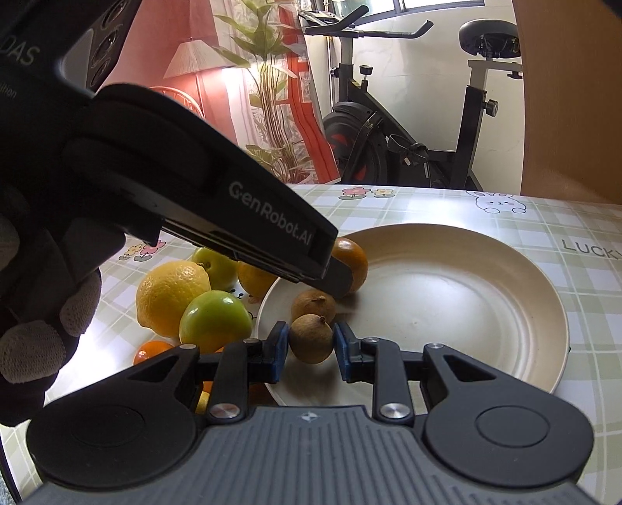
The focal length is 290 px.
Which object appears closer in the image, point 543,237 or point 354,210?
point 543,237

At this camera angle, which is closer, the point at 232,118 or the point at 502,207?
the point at 502,207

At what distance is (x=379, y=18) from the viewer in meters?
1.04

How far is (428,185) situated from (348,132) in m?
0.42

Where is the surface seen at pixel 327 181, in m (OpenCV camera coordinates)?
(0.077, -0.320, 1.204)

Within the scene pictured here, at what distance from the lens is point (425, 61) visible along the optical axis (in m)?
0.95

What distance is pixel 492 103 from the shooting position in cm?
62.0

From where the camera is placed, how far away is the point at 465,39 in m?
0.50

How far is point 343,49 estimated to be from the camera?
3.096 feet

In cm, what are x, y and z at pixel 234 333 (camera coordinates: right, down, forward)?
(-4.4, 4.6, 16.6)

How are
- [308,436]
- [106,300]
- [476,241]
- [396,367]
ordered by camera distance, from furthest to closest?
1. [106,300]
2. [476,241]
3. [396,367]
4. [308,436]

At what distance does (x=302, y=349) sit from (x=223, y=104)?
1.00 m

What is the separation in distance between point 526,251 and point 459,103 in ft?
3.43

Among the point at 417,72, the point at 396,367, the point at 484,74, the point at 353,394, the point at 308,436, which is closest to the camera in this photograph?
the point at 308,436

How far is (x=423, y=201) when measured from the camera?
13.28 inches

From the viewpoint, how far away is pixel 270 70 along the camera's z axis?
0.94 metres

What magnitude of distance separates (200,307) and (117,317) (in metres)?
0.15

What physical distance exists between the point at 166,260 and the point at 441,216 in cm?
32.1

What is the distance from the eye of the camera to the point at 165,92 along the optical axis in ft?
2.41

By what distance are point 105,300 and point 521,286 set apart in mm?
394

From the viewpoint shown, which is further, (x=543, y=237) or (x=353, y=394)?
(x=543, y=237)

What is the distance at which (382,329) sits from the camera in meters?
0.18

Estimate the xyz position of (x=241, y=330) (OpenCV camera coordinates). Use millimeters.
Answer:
(-41, 45, 169)
